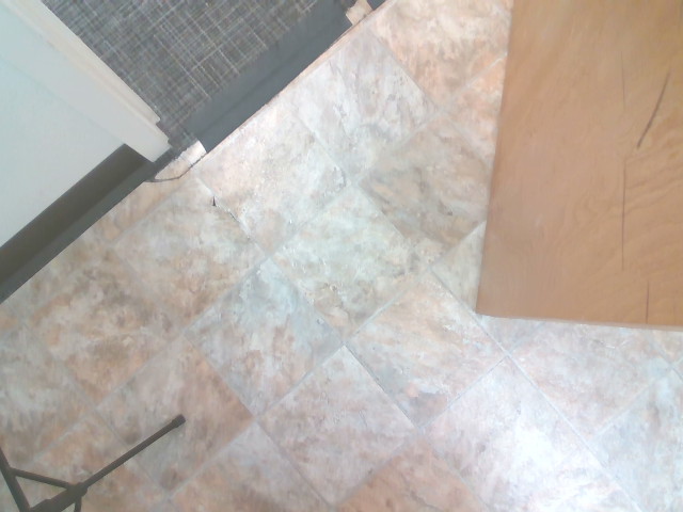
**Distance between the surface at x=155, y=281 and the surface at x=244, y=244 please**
About 16.0 cm

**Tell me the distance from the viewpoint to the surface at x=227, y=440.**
About 106.1 cm

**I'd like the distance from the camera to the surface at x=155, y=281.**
About 107.5 cm

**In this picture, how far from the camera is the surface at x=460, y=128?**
About 108.0 cm

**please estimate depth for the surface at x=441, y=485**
About 105.1 cm

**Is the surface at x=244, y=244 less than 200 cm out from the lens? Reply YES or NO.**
YES

